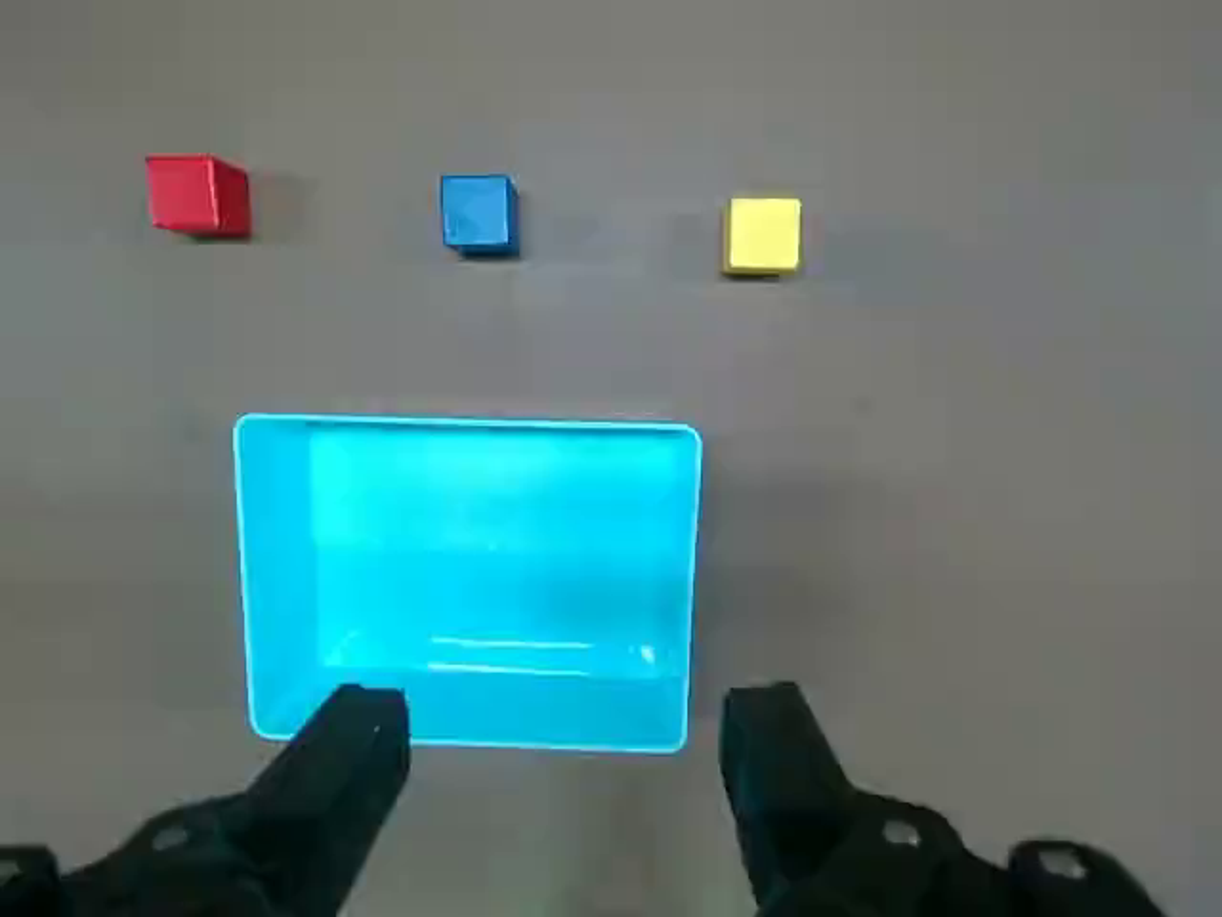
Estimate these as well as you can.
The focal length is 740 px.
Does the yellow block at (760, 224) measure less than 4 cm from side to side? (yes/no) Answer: no
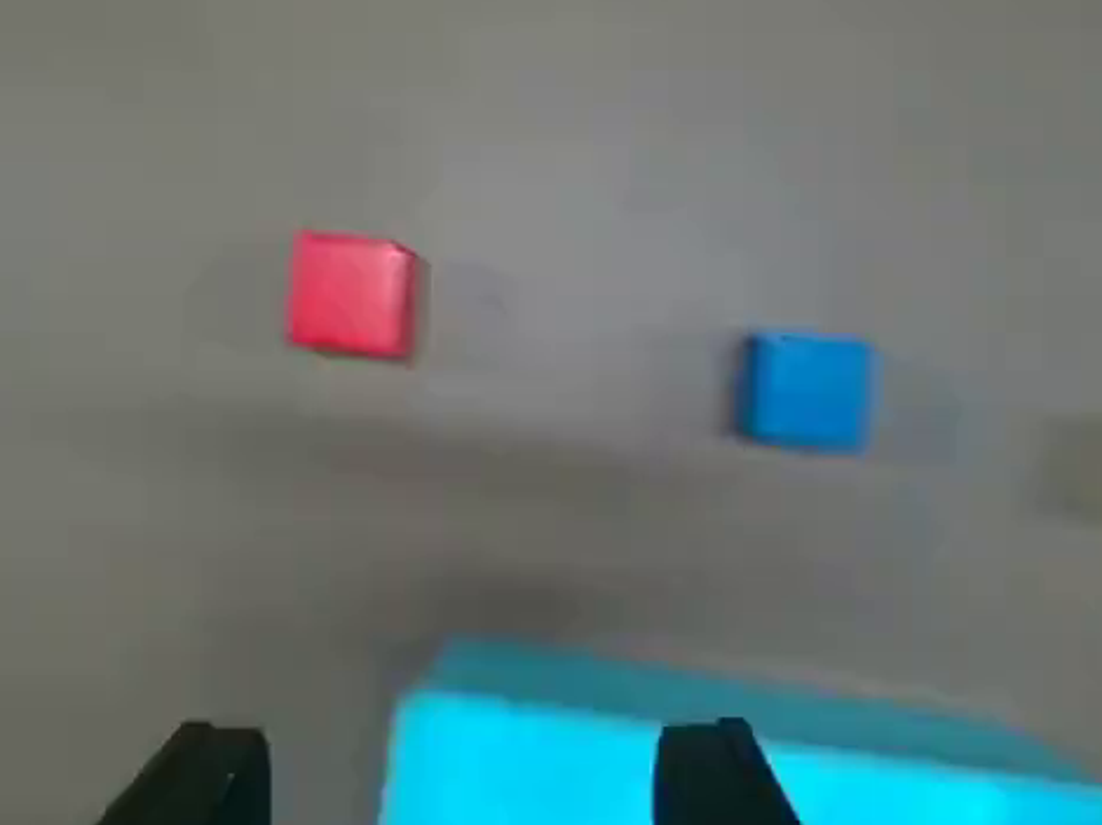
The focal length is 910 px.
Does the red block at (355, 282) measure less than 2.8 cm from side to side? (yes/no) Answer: no
